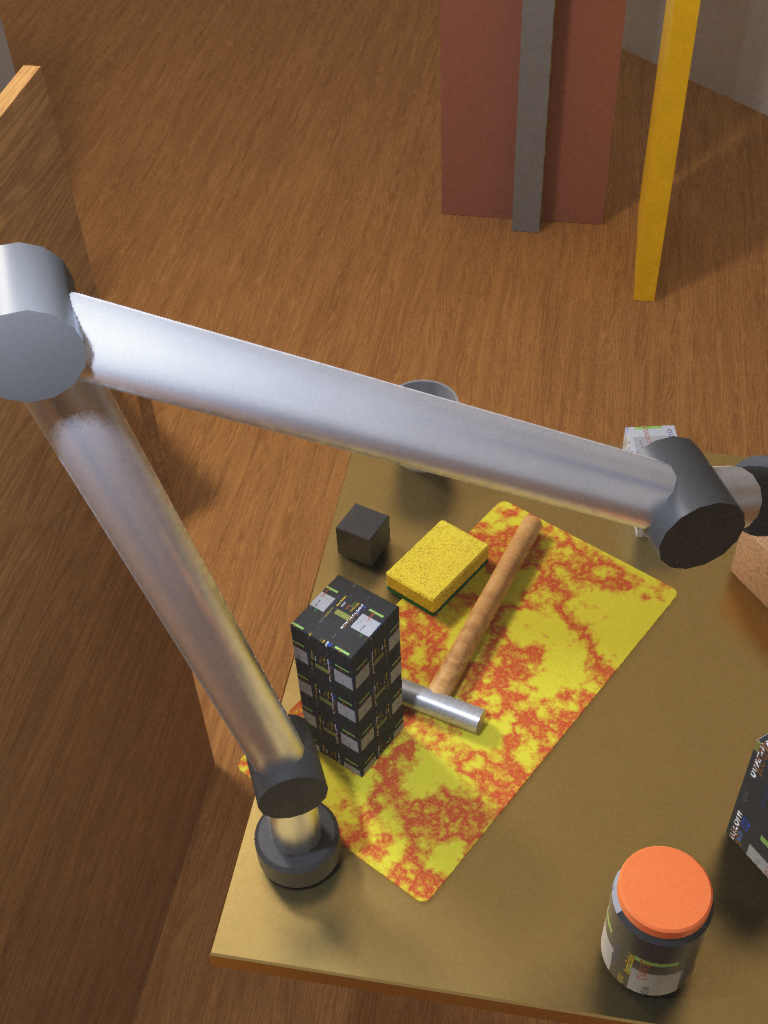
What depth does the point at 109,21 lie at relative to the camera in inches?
184.31

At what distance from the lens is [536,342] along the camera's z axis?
3.21m

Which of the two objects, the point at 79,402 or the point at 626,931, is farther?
the point at 626,931

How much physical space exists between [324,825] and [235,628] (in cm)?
33.0

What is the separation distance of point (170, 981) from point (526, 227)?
2362mm

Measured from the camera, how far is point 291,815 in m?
1.06

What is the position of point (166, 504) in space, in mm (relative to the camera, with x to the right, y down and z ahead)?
(-143, -5, 794)

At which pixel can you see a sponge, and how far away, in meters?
(437,567), 1.378 meters

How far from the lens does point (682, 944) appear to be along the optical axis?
3.239 ft

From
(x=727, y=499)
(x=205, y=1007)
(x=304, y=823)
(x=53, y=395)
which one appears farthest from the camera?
(x=205, y=1007)

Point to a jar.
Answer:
(657,920)

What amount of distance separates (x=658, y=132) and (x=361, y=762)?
7.303 ft

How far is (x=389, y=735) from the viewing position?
4.065 feet

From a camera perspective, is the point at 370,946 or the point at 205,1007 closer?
the point at 370,946

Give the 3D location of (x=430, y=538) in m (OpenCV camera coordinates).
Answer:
(0.054, 0.031, 1.410)

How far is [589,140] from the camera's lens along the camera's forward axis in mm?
3397

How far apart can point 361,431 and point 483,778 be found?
1.962ft

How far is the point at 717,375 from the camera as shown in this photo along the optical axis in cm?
309.1

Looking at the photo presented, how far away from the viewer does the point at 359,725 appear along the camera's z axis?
1160mm
